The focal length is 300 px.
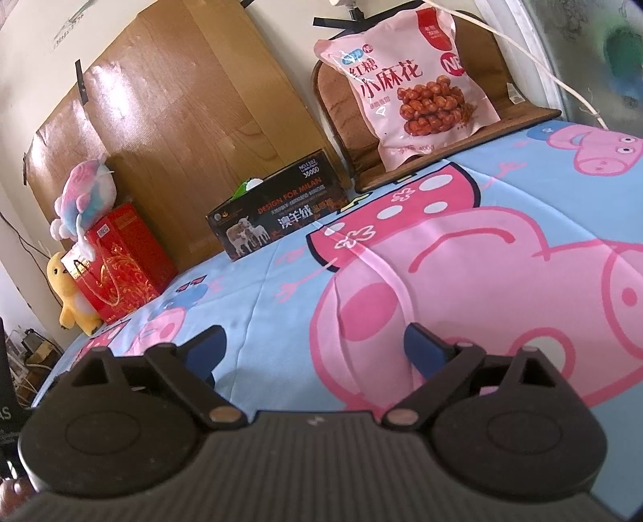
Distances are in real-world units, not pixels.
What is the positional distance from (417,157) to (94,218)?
58.9 cm

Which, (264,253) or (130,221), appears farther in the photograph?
(130,221)

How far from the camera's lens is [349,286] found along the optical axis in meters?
0.22

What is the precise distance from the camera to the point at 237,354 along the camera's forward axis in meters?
0.22

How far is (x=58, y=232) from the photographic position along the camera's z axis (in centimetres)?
48.5

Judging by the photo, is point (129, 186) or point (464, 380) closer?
point (464, 380)

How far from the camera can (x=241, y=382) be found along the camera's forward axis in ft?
0.62

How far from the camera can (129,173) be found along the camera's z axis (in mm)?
535

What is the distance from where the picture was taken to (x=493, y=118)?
0.38m

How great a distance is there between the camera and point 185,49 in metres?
0.41

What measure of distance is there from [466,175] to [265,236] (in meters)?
0.28

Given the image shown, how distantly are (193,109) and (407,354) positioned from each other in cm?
53.5

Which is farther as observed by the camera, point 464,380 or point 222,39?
point 222,39

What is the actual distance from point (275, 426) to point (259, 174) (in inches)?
20.86

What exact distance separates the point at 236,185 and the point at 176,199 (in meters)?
0.14

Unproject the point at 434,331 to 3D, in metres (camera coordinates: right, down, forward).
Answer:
(0.063, 0.039, 0.144)

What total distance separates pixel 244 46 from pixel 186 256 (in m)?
0.44

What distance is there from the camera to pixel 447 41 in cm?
33.6

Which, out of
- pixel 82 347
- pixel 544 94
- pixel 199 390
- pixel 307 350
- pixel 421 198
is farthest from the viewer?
pixel 82 347

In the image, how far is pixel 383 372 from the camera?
141 millimetres

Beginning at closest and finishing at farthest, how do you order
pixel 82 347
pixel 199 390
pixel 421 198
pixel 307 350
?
pixel 199 390
pixel 307 350
pixel 421 198
pixel 82 347

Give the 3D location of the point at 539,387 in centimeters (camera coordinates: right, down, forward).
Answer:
(5.6, 3.3, 5.4)

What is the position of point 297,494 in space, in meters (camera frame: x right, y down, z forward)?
(-0.002, 0.037, 0.036)
